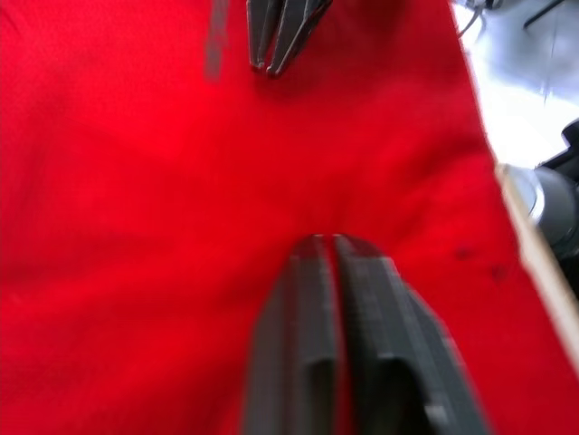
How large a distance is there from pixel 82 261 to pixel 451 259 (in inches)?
4.03

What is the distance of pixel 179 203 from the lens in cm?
9.9

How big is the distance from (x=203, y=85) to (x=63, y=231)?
6.0cm

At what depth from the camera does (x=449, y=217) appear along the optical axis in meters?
0.11

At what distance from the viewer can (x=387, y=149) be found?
0.12 m

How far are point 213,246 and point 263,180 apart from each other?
0.03m

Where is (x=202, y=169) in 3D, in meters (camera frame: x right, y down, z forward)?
(-0.024, -0.014, 0.104)

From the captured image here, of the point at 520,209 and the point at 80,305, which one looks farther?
the point at 520,209

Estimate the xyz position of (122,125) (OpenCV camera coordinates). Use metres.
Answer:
(-0.049, -0.028, 0.105)

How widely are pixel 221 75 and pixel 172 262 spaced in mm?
63

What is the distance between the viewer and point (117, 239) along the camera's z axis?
0.305ft

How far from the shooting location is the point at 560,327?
98mm

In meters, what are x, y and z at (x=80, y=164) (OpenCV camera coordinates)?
(-0.058, -0.015, 0.099)

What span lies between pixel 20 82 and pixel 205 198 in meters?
0.07

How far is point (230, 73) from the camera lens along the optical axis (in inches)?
4.54

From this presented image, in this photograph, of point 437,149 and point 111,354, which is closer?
point 111,354

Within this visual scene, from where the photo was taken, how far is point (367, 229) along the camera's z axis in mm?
106

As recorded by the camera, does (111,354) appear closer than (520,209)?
Yes

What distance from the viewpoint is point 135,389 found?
0.08 metres

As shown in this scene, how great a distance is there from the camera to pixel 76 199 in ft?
0.31

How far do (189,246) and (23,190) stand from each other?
0.151 feet
